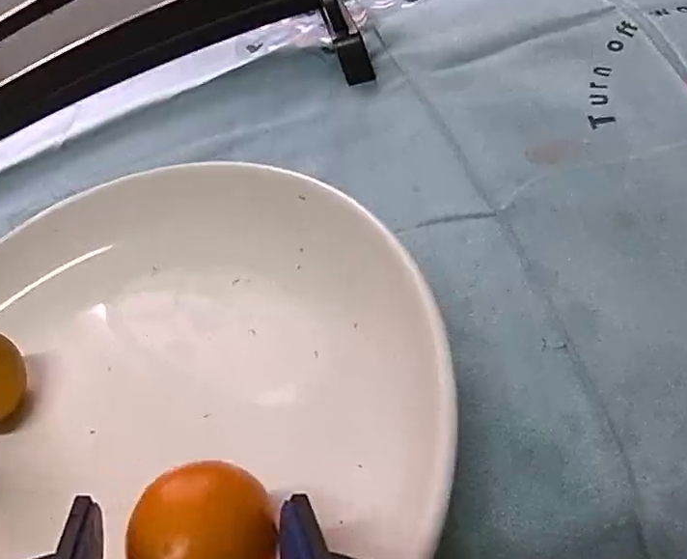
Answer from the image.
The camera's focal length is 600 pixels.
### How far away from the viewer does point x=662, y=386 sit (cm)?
Approx. 14.4 cm

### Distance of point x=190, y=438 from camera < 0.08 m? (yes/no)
No

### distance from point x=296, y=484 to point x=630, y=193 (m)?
Approx. 0.152 m

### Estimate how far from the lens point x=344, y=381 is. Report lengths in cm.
Approx. 17.5 cm

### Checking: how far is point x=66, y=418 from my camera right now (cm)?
Approx. 19.6 cm

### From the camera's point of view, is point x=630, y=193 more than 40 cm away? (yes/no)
No

